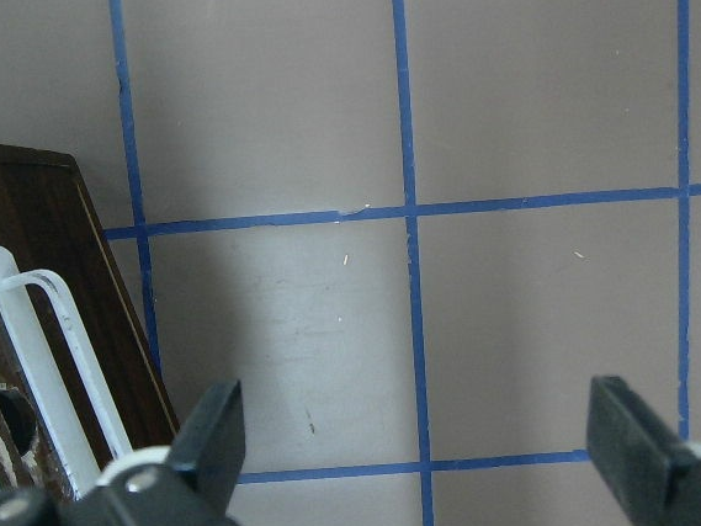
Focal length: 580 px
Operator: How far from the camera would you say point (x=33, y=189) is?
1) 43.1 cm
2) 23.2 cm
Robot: 1) 43.1 cm
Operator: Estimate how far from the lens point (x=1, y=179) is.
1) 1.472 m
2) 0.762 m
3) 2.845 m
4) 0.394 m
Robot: 4) 0.394 m
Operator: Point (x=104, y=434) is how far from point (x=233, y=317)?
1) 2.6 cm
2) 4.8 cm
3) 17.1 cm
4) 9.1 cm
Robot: 3) 17.1 cm
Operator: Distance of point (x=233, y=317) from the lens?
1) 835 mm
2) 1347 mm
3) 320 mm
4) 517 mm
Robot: 4) 517 mm
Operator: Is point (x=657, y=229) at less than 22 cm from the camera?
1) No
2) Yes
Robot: 1) No
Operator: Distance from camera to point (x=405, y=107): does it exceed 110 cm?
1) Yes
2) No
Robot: 2) No
